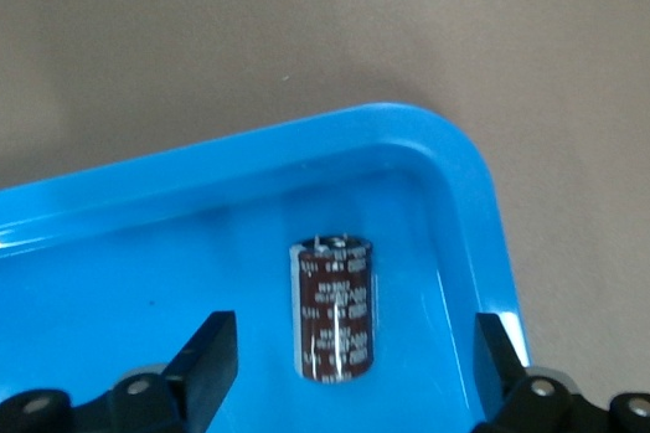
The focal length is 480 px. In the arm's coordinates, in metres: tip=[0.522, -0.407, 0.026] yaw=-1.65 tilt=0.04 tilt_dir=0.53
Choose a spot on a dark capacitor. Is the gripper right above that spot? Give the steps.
Dark capacitor: pixel (335, 309)
Going straight down, the gripper lands at: (357, 331)
Offset right in the image: about -0.007 m
Offset up in the image: about 0.009 m
Image right, in the arm's axes = (cos(yaw), sin(yaw)) = (cos(-1.65), sin(-1.65)) = (-0.079, -0.997)
Image up, in the arm's axes = (-sin(yaw), cos(yaw)) = (0.997, -0.079)
Move = offset right * image right + offset up * image up = -0.007 * (-0.079, -0.997) + 0.009 * (0.997, -0.079) = (0.010, 0.006) m
Goal = tip + move = (0.522, -0.407) + (0.010, 0.006) = (0.532, -0.401) m
Distance to move = sqrt(0.010^2 + 0.006^2) = 0.012 m
Lined up (within 0.02 m)? 0.012 < 0.02, so yes
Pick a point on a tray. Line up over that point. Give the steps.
Tray: pixel (133, 233)
Going straight down, the gripper lands at: (357, 331)
Offset right in the image: about -0.091 m
Offset up in the image: about 0.034 m
Image right, in the arm's axes = (cos(yaw), sin(yaw)) = (cos(-1.65), sin(-1.65)) = (-0.079, -0.997)
Image up, in the arm's axes = (-sin(yaw), cos(yaw)) = (0.997, -0.079)
Move = offset right * image right + offset up * image up = -0.091 * (-0.079, -0.997) + 0.034 * (0.997, -0.079) = (0.041, 0.088) m
Goal = tip + move = (0.522, -0.407) + (0.041, 0.088) = (0.563, -0.319) m
Distance to move = sqrt(0.041^2 + 0.088^2) = 0.097 m
Already lined up (within 0.02 m)? 0.097 >= 0.02, so no
